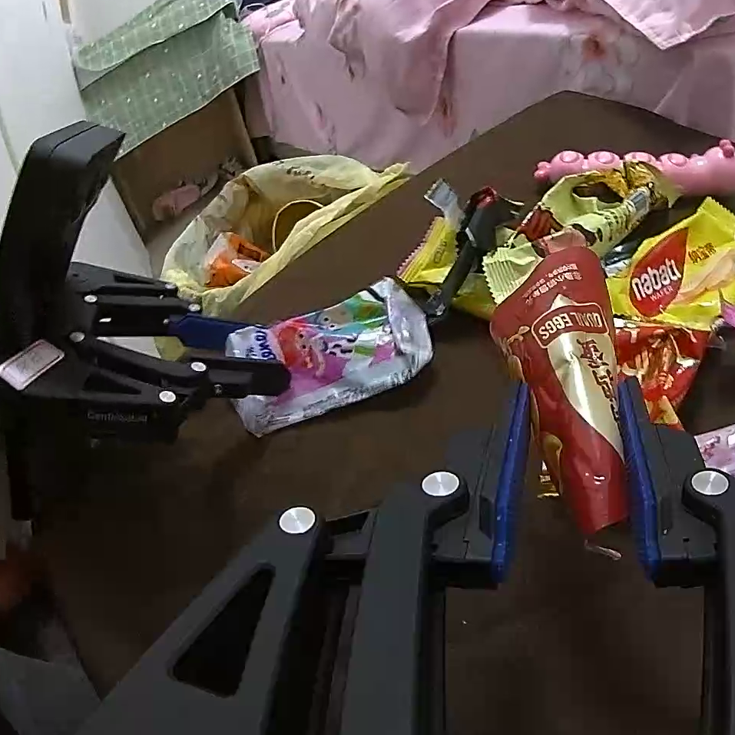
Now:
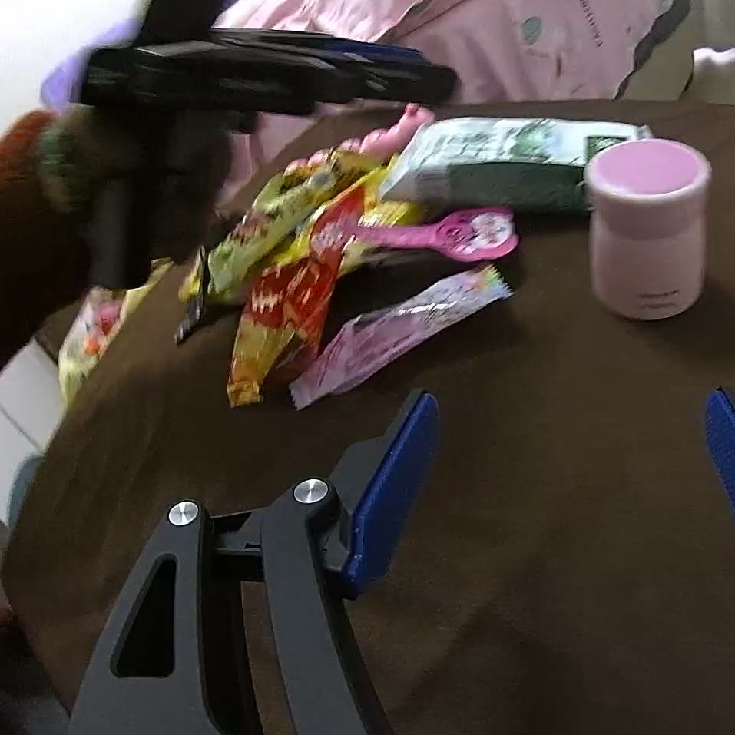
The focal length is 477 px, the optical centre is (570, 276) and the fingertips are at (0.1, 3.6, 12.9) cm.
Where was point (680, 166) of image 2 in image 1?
out of view
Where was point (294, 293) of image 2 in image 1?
[655, 370]
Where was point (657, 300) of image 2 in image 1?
out of view
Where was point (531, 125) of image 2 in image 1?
out of view
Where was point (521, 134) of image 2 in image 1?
out of view
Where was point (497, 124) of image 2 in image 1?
out of view
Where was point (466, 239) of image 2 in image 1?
out of view
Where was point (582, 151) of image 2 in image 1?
out of view
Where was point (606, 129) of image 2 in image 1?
out of view
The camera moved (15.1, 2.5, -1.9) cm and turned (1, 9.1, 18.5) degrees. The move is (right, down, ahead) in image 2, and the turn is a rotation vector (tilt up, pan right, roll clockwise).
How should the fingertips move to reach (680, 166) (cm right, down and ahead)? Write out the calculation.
Same point in image 1: out of view, so can't triangulate
Estimated depth ≈ 18.5 cm
Right of the camera ≈ 4.4 cm
Down from the camera ≈ -4.4 cm
From the fingertips = (right, down, depth) - fingertips = (4.4, -4.4, 18.5) - (0.1, 3.6, 12.9) = (4.3, -8.0, 5.6) cm
Between the fingers? no
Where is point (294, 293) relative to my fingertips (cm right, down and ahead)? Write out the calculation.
Same point in image 1: (655, 370)
Lens distortion: too large to triangulate
Estimated depth ≈ 20.7 cm
Right of the camera ≈ -13.7 cm
Down from the camera ≈ 0.8 cm
From the fingertips = (right, down, depth) - fingertips = (-13.7, 0.8, 20.7) - (0.1, 3.6, 12.9) = (-13.8, -2.8, 7.8) cm
Between the fingers? no
